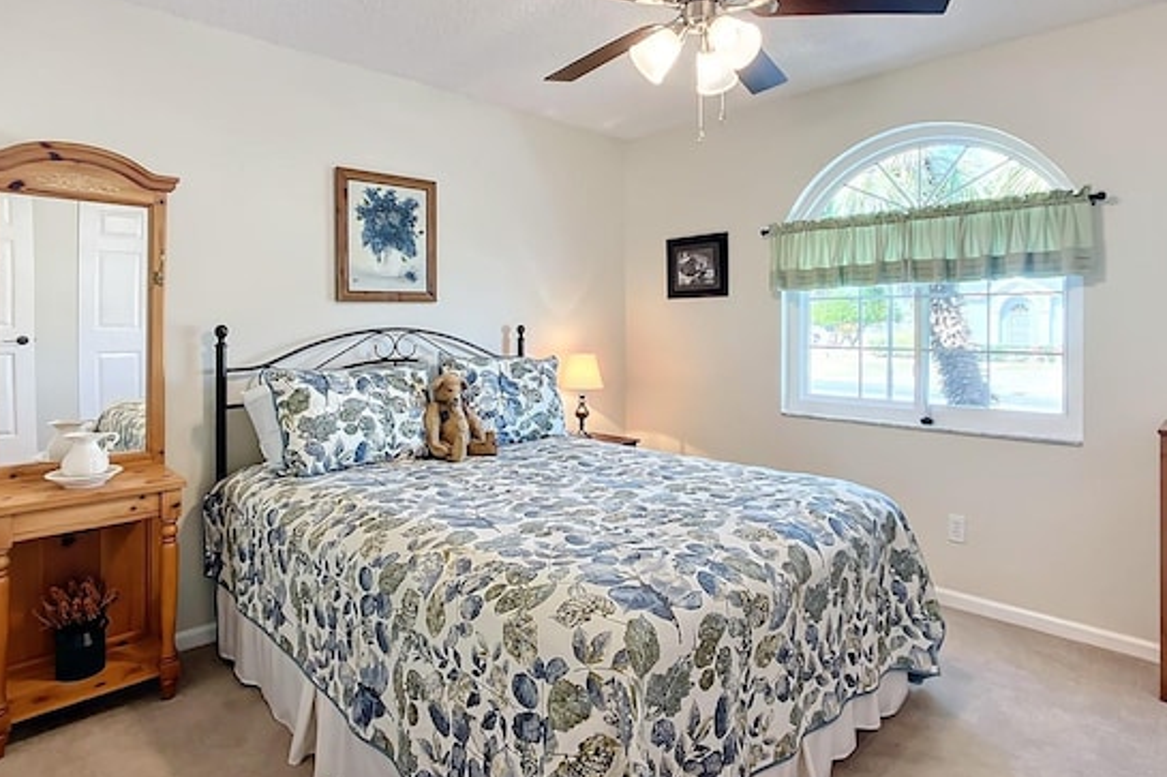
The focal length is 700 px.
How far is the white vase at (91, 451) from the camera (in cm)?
232.4
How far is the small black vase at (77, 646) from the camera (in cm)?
232.2
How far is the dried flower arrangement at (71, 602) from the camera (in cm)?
236.3
